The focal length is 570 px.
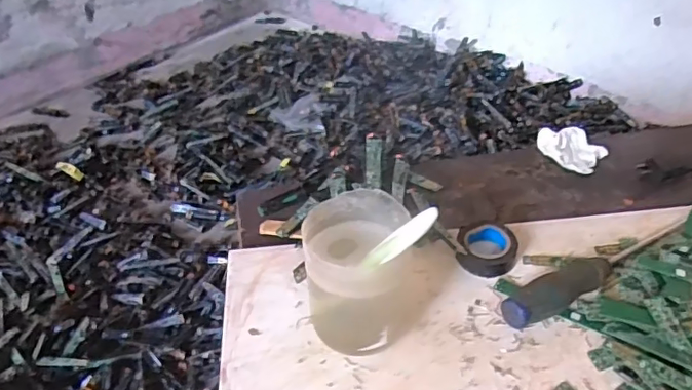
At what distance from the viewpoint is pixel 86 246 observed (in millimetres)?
1084

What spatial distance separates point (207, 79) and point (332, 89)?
0.337 metres

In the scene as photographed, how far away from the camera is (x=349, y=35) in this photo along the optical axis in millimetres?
1706

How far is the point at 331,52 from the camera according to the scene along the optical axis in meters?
1.545

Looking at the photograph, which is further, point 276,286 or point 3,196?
point 3,196

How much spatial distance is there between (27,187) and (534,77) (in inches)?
45.54

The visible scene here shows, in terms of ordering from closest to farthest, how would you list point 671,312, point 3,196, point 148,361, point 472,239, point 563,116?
point 671,312 < point 472,239 < point 148,361 < point 3,196 < point 563,116

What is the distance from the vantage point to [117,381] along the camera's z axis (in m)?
0.858

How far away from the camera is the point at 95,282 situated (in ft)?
3.358

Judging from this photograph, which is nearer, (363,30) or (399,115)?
(399,115)

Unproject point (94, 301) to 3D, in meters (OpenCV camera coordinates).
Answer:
(-0.438, 0.185, 0.996)

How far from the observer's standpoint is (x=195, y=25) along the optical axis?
67.29 inches

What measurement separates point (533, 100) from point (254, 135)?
0.666 m

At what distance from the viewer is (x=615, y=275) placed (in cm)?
47.9

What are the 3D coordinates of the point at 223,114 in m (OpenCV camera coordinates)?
(-0.302, -0.198, 1.406)

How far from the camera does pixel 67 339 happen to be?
904 millimetres

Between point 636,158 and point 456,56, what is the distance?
2.985 ft

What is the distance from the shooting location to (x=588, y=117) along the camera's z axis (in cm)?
128.8

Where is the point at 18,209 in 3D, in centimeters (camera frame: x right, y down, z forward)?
(-66.3, 3.0, 115.7)

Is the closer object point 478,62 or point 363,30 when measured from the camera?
point 478,62

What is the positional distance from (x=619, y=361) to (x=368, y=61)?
3.928ft

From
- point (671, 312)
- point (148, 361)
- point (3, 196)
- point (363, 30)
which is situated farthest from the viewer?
point (363, 30)

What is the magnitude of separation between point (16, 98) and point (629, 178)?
54.30 inches
